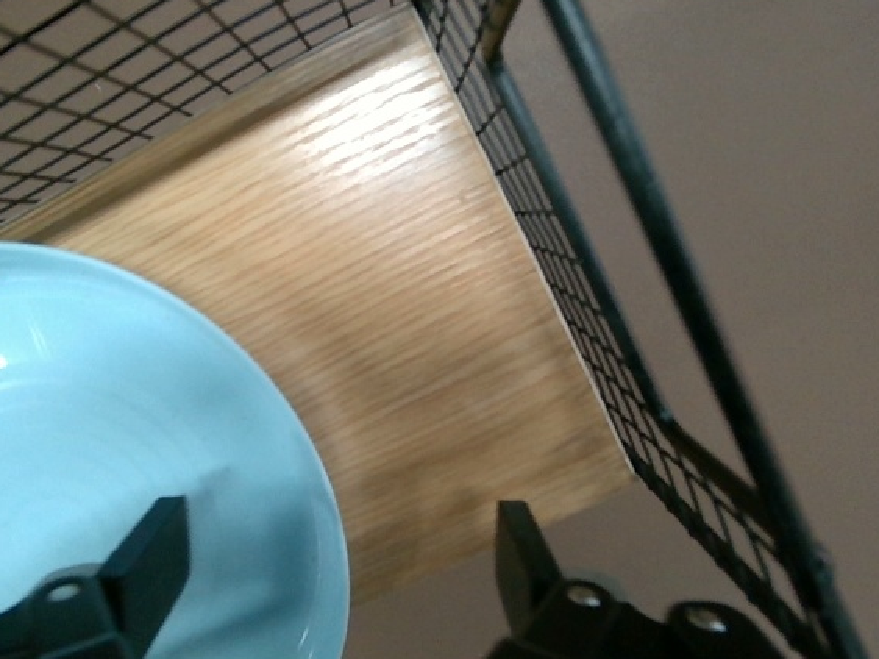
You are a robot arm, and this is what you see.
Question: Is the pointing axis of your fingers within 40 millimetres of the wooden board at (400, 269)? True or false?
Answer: false

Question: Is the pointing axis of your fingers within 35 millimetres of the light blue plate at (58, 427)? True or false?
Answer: false

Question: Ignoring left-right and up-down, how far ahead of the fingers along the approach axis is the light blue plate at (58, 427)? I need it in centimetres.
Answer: about 1.2 centimetres

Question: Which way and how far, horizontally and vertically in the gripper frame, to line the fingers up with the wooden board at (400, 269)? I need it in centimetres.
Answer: right: 1.4 centimetres, up: 6.8 centimetres

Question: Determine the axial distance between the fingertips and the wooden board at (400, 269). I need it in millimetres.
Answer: about 14 millimetres

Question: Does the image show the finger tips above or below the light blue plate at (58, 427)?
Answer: below

